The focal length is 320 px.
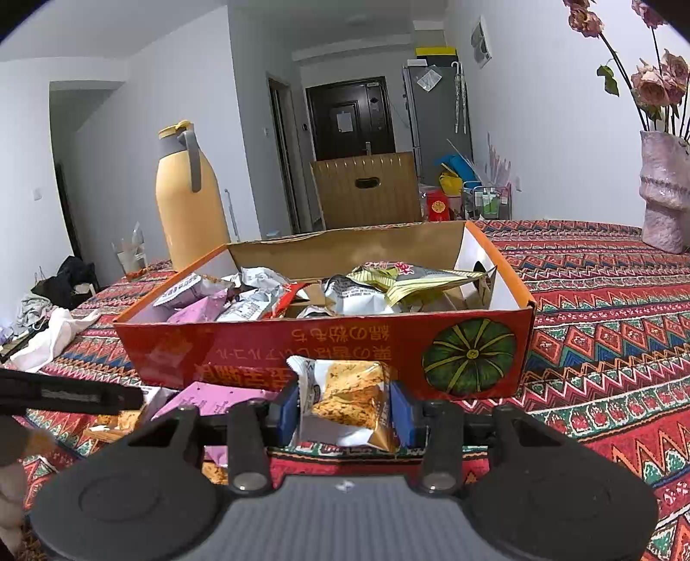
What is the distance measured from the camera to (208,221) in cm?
58.4

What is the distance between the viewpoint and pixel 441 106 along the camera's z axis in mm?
2404

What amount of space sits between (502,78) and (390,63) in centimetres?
306.6

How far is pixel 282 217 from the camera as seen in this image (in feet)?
10.848

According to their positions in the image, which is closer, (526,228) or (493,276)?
(493,276)

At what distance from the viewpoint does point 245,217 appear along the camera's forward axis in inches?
107.48

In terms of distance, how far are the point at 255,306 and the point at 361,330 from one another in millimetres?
122

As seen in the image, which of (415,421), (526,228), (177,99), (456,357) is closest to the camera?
(415,421)

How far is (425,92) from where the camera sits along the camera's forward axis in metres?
2.366

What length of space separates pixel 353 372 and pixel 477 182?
2567mm

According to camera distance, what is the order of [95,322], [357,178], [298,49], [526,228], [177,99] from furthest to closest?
[298,49] → [177,99] → [357,178] → [526,228] → [95,322]

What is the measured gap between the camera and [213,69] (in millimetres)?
2065

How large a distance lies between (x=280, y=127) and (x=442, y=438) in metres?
3.934

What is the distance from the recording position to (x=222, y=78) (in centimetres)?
211.2

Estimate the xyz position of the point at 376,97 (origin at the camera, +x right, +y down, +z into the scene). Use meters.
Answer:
(0.428, -3.094, 3.877)

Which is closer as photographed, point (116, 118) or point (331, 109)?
point (116, 118)

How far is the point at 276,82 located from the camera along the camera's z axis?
2999 mm

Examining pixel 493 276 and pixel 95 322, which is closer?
pixel 493 276

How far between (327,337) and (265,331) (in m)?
0.040

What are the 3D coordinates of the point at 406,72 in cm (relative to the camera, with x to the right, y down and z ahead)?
(54.6, -219.4, 231.3)

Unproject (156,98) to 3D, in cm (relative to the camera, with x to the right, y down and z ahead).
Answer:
(-185.5, -207.9, 219.9)

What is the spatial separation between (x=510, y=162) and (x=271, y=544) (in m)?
2.109

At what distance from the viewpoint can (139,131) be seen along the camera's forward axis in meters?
2.366
